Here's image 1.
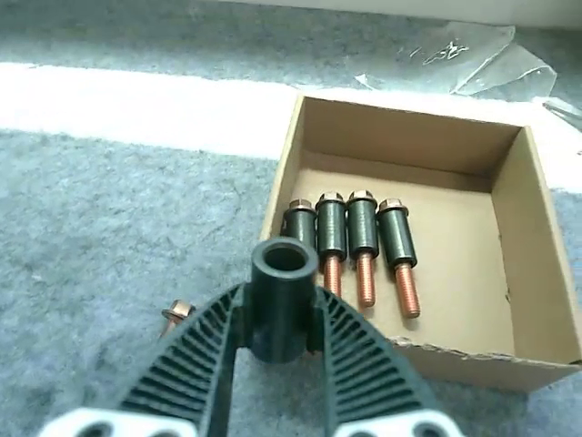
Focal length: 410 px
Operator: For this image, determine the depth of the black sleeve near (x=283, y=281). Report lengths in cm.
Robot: roughly 10.4 cm
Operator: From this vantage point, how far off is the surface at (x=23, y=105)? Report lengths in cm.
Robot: roughly 31.7 cm
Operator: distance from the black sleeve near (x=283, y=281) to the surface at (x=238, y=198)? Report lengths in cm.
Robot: roughly 18.0 cm
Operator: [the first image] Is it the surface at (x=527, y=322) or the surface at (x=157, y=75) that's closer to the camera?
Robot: the surface at (x=527, y=322)
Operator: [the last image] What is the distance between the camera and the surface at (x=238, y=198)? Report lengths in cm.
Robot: roughly 27.7 cm
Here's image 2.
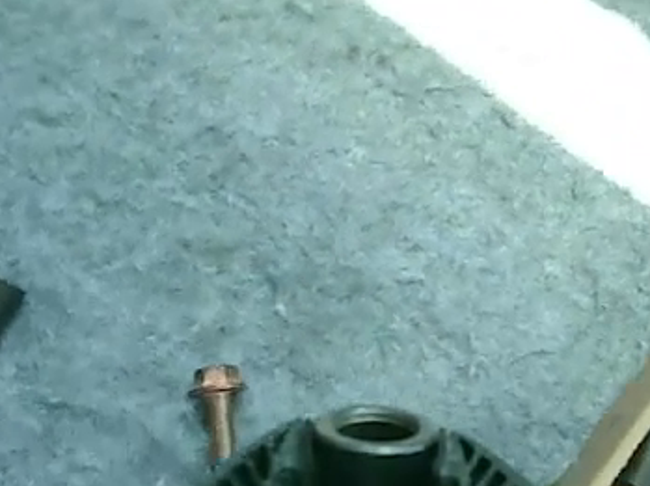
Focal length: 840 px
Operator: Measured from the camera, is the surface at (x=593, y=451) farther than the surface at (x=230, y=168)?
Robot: no
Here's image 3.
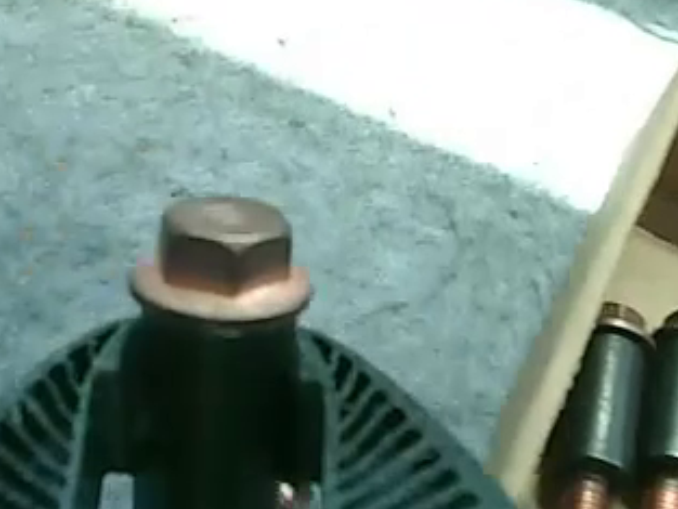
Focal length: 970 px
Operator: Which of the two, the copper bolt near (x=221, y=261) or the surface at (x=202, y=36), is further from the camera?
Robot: the surface at (x=202, y=36)
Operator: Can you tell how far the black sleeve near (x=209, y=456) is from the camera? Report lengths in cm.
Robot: roughly 11.7 cm
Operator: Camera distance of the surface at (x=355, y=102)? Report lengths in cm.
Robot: roughly 29.7 cm
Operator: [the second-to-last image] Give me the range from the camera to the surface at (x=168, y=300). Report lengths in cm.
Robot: roughly 33.2 cm
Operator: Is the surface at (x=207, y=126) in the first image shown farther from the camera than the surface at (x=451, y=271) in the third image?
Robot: yes
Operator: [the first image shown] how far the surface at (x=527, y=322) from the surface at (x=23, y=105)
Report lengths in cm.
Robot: roughly 37.8 cm
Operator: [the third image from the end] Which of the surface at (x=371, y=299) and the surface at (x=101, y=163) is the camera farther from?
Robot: the surface at (x=101, y=163)
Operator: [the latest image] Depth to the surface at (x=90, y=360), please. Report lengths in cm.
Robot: roughly 11.6 cm
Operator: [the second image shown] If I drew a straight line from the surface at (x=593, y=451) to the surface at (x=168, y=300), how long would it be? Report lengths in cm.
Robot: roughly 17.0 cm
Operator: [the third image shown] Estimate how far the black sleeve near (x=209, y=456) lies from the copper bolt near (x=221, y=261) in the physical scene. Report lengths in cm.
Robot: roughly 2.4 cm
